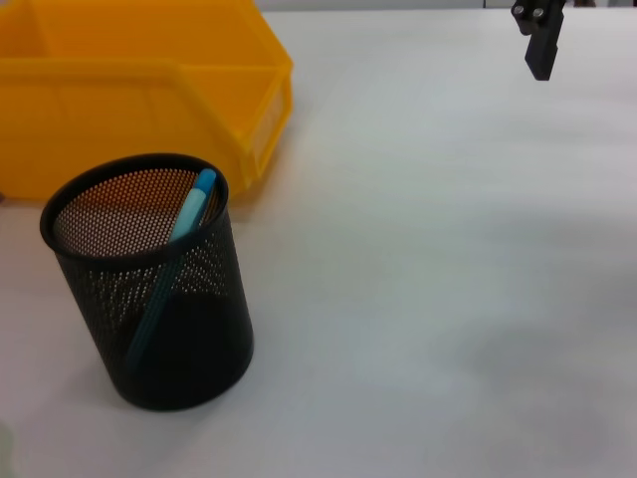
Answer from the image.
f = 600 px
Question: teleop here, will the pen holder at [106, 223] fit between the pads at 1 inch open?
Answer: no

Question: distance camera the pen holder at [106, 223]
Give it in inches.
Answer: 11.9 inches

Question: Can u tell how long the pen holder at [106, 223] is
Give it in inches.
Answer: 5.0 inches

